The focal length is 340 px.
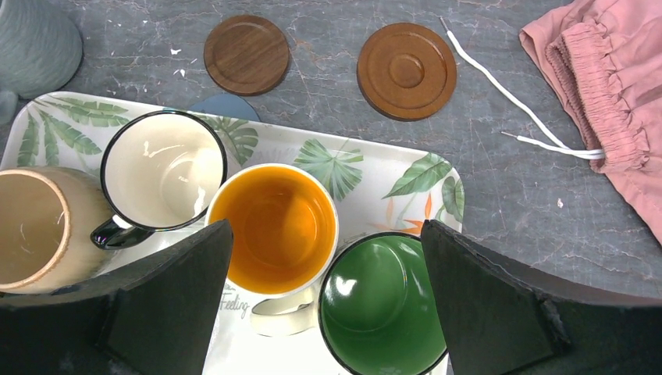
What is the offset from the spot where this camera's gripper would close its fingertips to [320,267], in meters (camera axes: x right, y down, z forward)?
(-0.004, 0.035, 0.074)

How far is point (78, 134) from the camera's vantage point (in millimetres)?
336

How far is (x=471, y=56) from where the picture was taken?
0.383 m

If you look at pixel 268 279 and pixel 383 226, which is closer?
pixel 268 279

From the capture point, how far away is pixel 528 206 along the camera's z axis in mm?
368

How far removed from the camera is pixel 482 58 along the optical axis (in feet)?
1.259

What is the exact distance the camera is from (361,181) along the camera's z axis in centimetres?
35.3

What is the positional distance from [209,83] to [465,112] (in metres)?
0.281

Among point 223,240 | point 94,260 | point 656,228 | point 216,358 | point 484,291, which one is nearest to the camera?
point 484,291

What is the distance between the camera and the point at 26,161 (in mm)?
328

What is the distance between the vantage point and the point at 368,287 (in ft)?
1.078

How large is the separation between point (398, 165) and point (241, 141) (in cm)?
16.5

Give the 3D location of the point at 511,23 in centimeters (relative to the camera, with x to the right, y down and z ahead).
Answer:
(21.4, -19.4, 39.2)

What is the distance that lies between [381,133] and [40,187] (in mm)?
307

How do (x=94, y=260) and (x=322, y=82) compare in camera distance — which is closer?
(x=94, y=260)

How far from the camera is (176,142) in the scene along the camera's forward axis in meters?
0.270

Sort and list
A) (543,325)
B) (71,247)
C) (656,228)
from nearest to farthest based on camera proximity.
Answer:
1. (543,325)
2. (71,247)
3. (656,228)

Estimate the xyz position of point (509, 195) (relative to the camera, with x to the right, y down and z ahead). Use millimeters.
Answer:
(197, 8, 368)

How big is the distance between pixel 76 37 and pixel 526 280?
1.422 feet

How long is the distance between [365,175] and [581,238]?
0.823 feet

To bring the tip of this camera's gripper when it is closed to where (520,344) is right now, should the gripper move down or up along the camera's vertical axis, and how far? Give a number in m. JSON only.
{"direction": "down", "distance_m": 0.018}

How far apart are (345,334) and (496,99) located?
0.300 metres

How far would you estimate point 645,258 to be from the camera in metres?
0.372

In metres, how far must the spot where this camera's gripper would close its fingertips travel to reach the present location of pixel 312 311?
0.116

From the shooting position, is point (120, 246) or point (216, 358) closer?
point (120, 246)

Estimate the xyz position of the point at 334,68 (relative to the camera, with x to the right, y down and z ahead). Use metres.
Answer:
(0.006, -0.131, 0.369)

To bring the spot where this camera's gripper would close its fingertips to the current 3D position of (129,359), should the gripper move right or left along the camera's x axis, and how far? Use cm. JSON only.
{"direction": "left", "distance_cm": 4.2}
